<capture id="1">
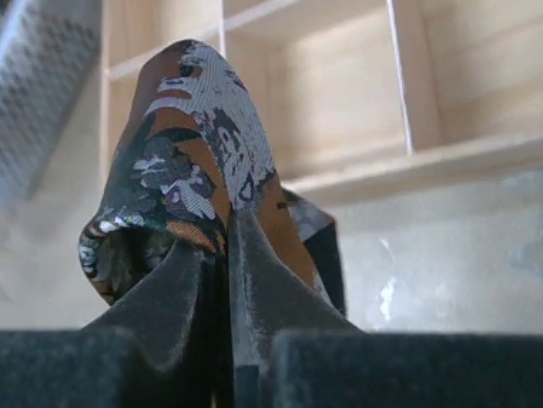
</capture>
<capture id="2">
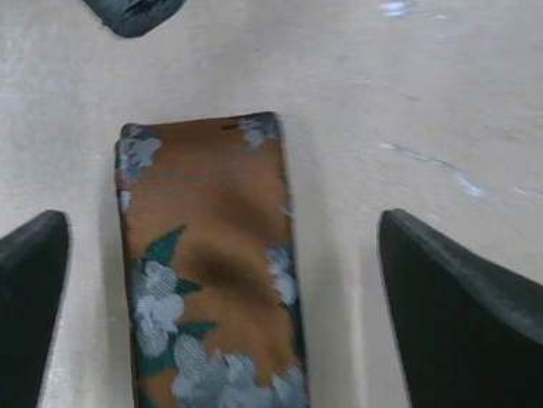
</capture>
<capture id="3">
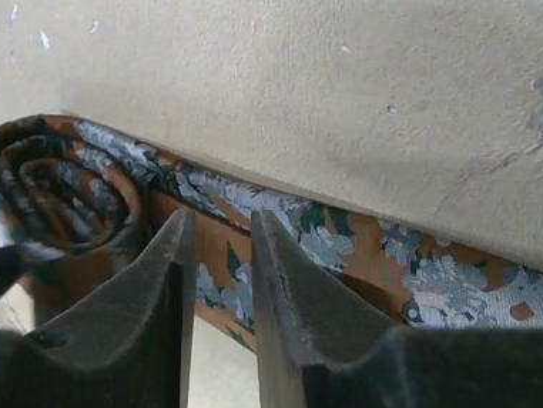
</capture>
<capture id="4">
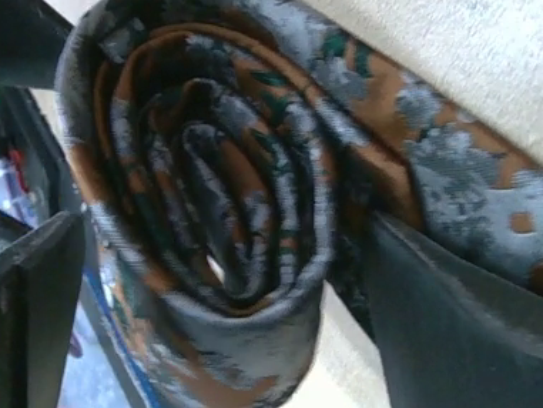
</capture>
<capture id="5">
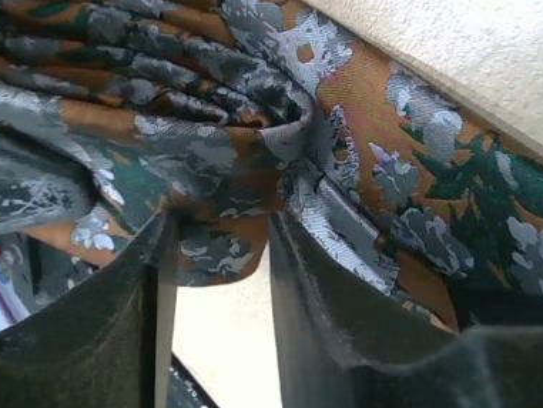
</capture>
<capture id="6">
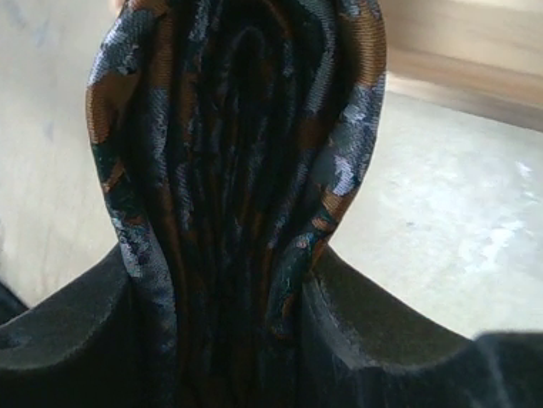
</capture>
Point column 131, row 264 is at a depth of 9.6 cm.
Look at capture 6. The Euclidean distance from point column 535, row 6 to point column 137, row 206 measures 16.9 cm.
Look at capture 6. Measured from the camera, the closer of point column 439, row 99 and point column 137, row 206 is point column 137, row 206.
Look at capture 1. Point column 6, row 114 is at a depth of 47.1 cm.
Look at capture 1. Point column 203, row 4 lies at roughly 45.6 cm from the camera.
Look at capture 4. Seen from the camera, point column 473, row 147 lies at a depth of 12.1 cm.
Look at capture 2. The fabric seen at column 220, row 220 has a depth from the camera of 13.4 cm.
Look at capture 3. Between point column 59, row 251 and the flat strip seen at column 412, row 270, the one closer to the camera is the flat strip seen at column 412, row 270.
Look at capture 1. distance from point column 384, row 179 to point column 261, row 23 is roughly 12.9 cm
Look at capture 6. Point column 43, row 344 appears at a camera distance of 7.1 cm.
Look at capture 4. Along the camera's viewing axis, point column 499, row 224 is 12.0 cm out.
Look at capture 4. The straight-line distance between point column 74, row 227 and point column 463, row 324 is 8.8 cm.
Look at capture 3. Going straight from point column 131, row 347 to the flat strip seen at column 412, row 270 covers 10.1 cm.
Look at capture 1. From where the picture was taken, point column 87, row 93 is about 52.6 cm away.
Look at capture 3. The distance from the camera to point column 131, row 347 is 7.0 cm.
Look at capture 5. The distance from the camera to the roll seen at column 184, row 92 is 15.0 cm.
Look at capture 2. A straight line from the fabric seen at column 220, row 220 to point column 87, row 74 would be 6.8 cm long.
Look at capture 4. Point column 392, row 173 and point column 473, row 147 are 1.8 cm apart.
